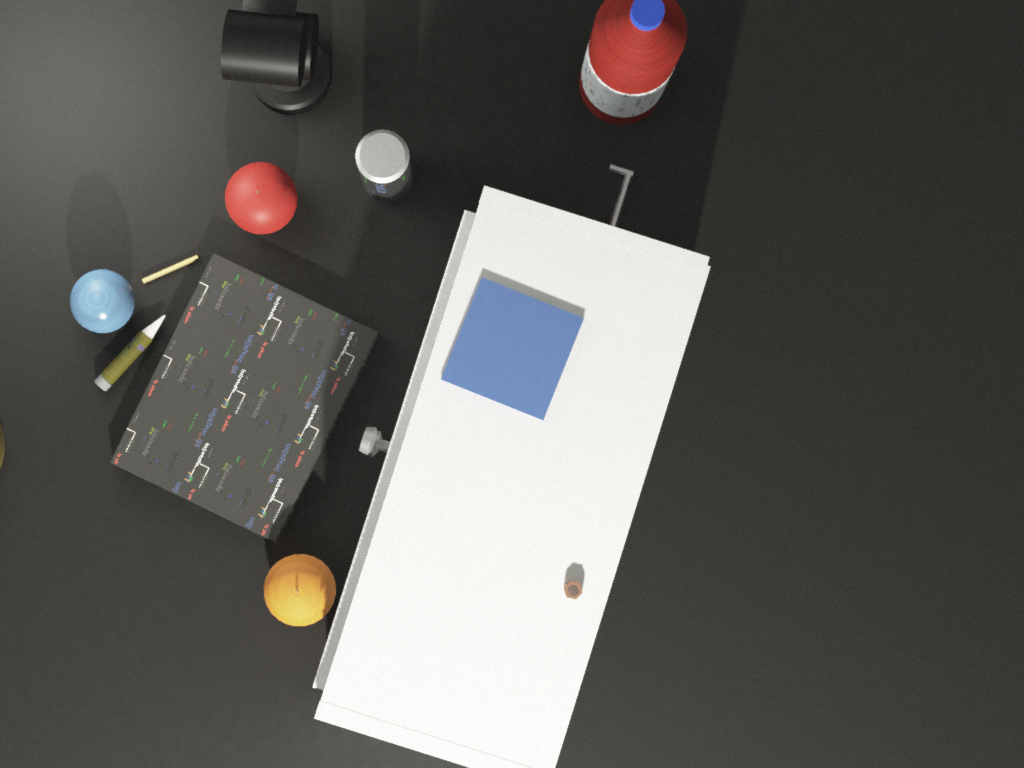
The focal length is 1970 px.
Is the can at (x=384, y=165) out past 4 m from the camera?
no
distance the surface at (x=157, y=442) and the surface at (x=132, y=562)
0.13 m
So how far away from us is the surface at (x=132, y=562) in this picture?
2.04 m
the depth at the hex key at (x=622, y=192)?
2.06 m
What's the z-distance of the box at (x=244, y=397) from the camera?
2.03 m
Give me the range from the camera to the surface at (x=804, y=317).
2.07 m
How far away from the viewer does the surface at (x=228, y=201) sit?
2.01 m
